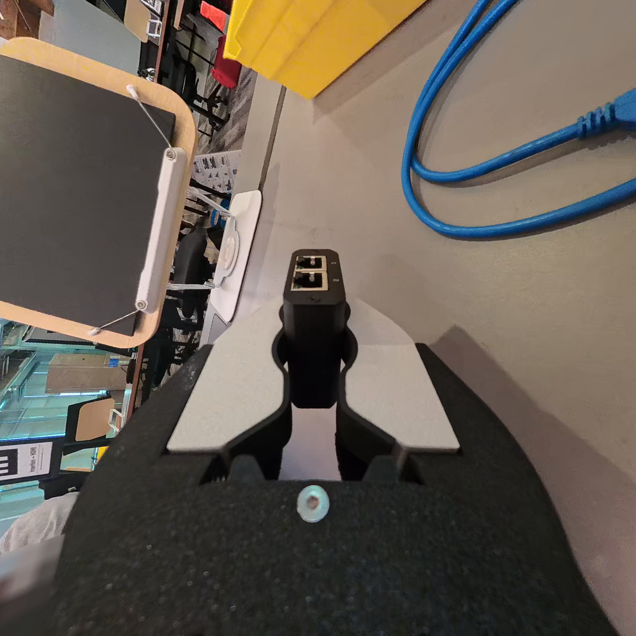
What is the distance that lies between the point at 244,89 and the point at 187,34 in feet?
5.425

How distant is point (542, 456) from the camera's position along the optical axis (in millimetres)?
116

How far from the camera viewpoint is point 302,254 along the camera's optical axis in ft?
0.392

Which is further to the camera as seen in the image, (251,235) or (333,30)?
(251,235)

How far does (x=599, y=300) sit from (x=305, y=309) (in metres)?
0.121

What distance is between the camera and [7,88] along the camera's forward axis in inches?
12.48

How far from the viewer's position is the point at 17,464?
746 millimetres

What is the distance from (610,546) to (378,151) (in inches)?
10.39

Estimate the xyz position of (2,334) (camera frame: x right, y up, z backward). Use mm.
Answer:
(-5503, -286, -4649)

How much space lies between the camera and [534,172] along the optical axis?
13.3 centimetres

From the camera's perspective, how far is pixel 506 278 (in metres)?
0.137

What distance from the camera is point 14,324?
497.9 centimetres

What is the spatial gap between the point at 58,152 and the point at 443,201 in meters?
0.445

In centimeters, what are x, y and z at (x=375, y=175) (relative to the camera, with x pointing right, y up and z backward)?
(4.8, 12.0, -22.5)

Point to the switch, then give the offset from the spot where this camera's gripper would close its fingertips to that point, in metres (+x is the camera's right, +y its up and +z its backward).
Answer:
(314,311), offset (0.000, -0.008, 0.054)

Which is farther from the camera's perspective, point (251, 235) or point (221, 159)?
point (221, 159)

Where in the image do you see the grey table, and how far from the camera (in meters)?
(447, 309), 0.159 meters

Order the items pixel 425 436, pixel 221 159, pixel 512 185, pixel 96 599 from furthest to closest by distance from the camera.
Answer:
pixel 221 159, pixel 512 185, pixel 425 436, pixel 96 599

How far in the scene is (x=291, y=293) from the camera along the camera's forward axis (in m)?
0.092
